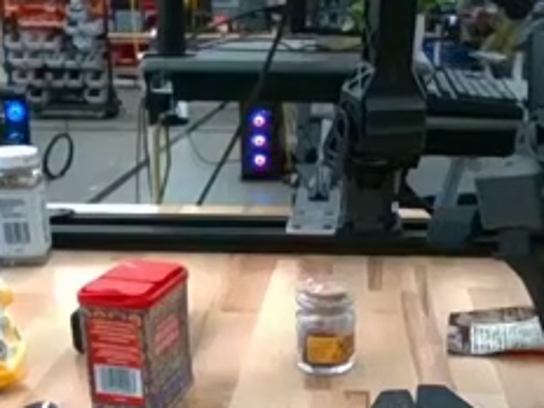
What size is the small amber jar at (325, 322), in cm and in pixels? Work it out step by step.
Real span ≈ 6.4 cm
Opposite edges: (325, 280), (325, 374)
Span in pixels = 374 - 280 = 94 px
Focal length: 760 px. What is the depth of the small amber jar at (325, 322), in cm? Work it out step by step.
Distance = focal length · real span / span in pixels = 760 · 6.4 / 94 = 51.7 cm
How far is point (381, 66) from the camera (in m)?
0.692
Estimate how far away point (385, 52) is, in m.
0.687
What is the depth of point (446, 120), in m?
1.163
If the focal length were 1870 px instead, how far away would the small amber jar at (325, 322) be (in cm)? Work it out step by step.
Distance = focal length · real span / span in pixels = 1870 · 6.4 / 94 = 127.3 cm
